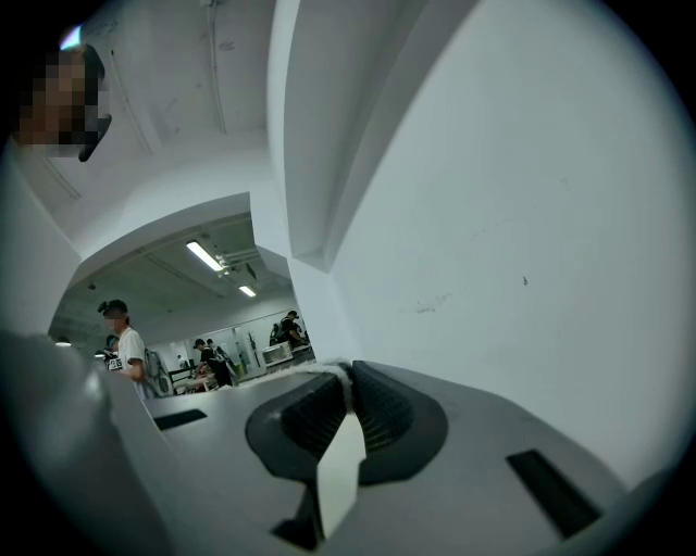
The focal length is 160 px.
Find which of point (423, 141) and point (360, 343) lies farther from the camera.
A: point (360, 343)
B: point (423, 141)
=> A
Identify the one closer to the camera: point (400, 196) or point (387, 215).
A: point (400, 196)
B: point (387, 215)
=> A
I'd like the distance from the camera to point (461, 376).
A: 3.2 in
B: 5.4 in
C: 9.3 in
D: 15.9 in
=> C
